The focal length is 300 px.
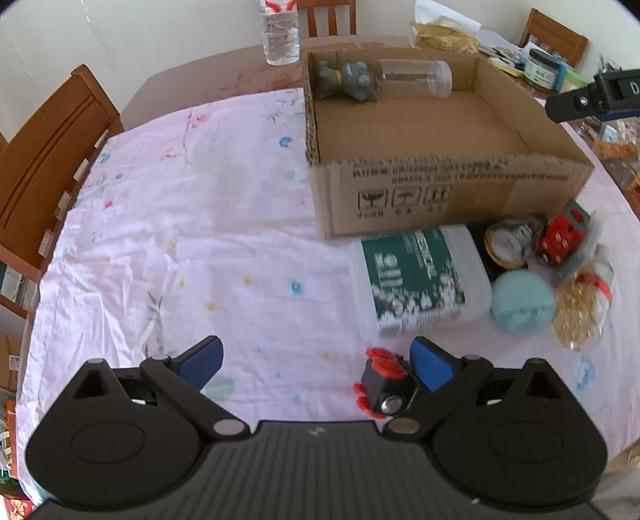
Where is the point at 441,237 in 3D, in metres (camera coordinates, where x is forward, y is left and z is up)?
(0.179, -0.079, 0.020)

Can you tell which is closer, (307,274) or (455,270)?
(455,270)

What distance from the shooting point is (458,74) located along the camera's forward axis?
0.32 m

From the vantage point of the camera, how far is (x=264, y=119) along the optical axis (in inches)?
12.97

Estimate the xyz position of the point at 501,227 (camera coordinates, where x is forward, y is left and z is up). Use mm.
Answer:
(206, -149, 33)

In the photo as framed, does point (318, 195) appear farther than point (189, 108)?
No

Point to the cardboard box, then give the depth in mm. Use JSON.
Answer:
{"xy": [439, 192], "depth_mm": 192}

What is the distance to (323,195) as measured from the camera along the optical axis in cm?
18.9

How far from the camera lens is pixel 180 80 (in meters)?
0.46

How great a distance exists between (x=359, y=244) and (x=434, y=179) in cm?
6.8

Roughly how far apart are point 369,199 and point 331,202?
2.6 centimetres

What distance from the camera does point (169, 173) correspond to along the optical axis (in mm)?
291

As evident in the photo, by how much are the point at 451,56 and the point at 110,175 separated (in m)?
0.48

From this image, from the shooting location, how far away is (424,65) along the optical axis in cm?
28.6

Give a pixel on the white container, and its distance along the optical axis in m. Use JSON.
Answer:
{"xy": [415, 280], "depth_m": 0.167}

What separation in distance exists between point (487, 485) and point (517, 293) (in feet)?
0.59

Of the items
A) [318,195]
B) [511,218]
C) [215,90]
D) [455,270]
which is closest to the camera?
[455,270]

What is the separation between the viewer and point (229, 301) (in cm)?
21.2

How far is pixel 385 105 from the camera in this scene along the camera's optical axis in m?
0.31
